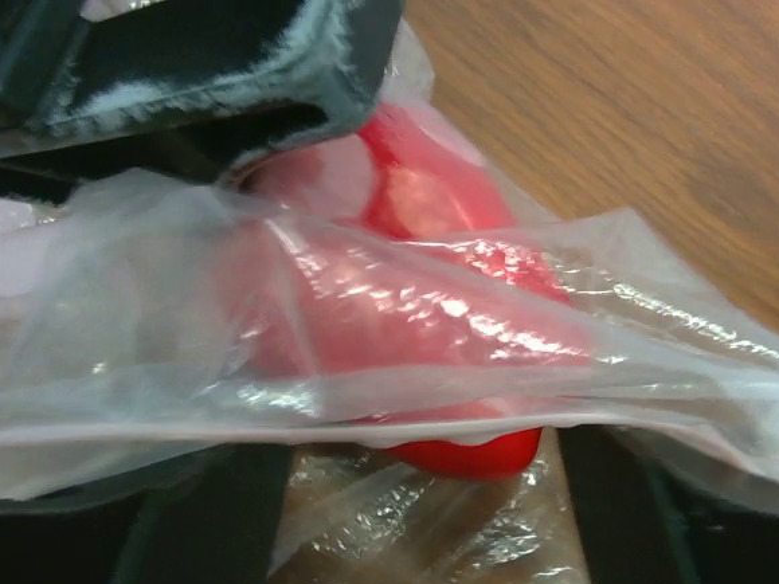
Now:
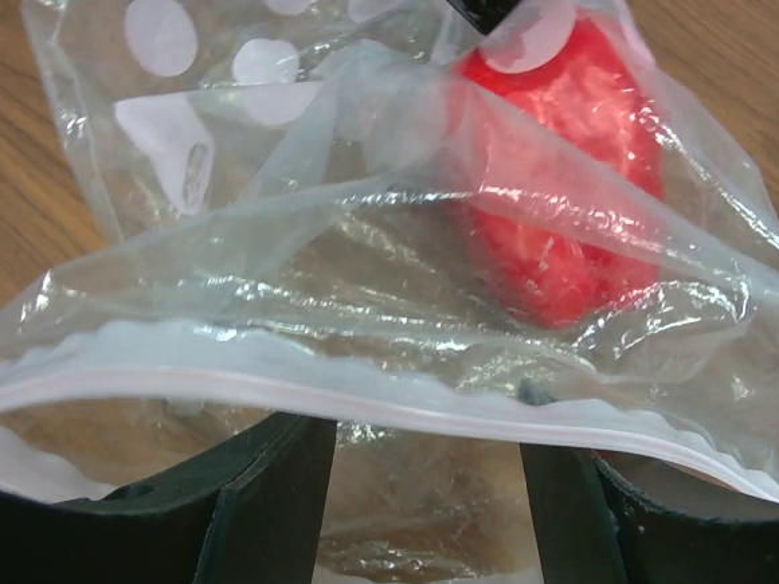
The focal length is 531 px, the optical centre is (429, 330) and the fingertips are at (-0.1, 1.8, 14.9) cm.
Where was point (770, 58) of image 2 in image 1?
[685, 94]
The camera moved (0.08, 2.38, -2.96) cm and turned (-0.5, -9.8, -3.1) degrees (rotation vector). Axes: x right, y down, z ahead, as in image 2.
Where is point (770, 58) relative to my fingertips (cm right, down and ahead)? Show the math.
Same point in image 1: (685, 94)
Lens distortion: small
With the camera's turn undone = (685, 94) rotated by (0.5, 9.8, 3.1) degrees = (824, 81)
Parallax in x = 824 - 770 = 54 px
Pixels from centre = 824 - 429 = 395 px
Depth = (focal length · move right - pixels from centre · move ahead) / parallax = (531 · 0.08 - 395 · (-2.96)) / 54 = (42.48 - (-1169.2)) / 54 = 1211.68 / 54 = 22.4 cm
Right of the camera ≈ 14.6 cm
Down from the camera ≈ -11.7 cm
Offset = (right, down, depth) - fingertips = (14.6, -11.7, 22.4) - (-0.1, 1.8, 14.9) = (14.7, -13.5, 7.5) cm
If I closed now, would that point be between the fingertips? no
